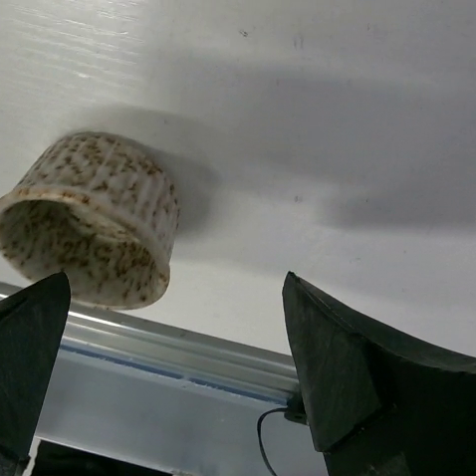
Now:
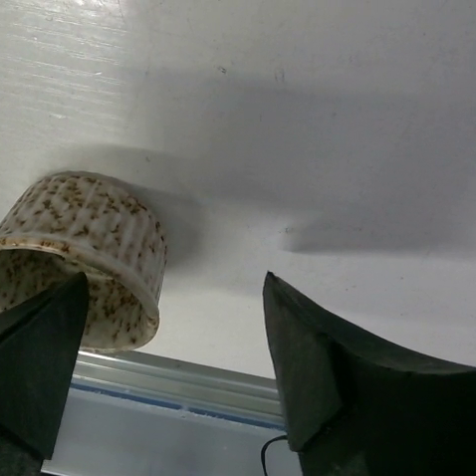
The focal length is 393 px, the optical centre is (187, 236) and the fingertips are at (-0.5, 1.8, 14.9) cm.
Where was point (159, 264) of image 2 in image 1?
[171, 225]
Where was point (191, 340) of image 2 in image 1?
[197, 308]
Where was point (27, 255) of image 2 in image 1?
[44, 213]
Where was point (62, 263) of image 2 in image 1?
[76, 224]
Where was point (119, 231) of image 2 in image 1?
[136, 189]
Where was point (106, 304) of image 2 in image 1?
[117, 265]
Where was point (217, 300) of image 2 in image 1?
[225, 268]
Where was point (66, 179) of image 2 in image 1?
[86, 138]
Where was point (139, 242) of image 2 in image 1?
[154, 201]
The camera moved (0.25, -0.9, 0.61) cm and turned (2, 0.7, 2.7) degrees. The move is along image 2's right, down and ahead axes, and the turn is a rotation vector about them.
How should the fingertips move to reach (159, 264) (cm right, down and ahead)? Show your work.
Match in image 1: (171, 225)
Lens distortion: small
With the camera's turn undone = (171, 225) rotated by (-2, -0.7, -2.7) degrees = (166, 240)
Disparity in y = 240 - 264 = -24 px
Pixels from centre = 240 - 236 = 4 px
Depth = (focal length * move down - pixels from centre * move ahead) / disparity = (393 * (-0.9) - 4 * 0.61) / (-24) = (-353.7 - 2.44) / (-24) = -356.14 / (-24) = 14.8 cm
Right of the camera = (x - centre x) * depth / focal length = (159 - 187) * 14.8 / 393 = -1.1 cm
Down from the camera = (y - centre y) * depth / focal length = (264 - 236) * 14.8 / 393 = 1.1 cm
Offset = (right, down, depth) - fingertips = (-1.1, 1.1, 14.8) - (-0.5, 1.8, 14.9) = (-0.6, -0.7, -0.1) cm
If I closed now, would that point be between the fingertips? maybe
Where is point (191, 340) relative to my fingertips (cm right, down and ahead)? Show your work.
Match in image 1: (197, 308)
Lens distortion: small
With the camera's turn undone = (197, 308) rotated by (-2, -0.7, -2.7) degrees = (196, 322)
Disparity in y = 322 - 340 = -18 px
Pixels from centre = 322 - 236 = 86 px
Depth = (focal length * move down - pixels from centre * move ahead) / disparity = (393 * (-0.9) - 86 * 0.61) / (-18) = (-353.7 - 52.46) / (-18) = -406.16 / (-18) = 22.6 cm
Right of the camera = (x - centre x) * depth / focal length = (191 - 187) * 22.6 / 393 = 0.2 cm
Down from the camera = (y - centre y) * depth / focal length = (340 - 236) * 22.6 / 393 = 6.0 cm
Offset = (right, down, depth) - fingertips = (0.2, 6.0, 22.6) - (-0.5, 1.8, 14.9) = (0.7, 4.2, 7.7) cm
If I closed now, would that point be between the fingertips? no
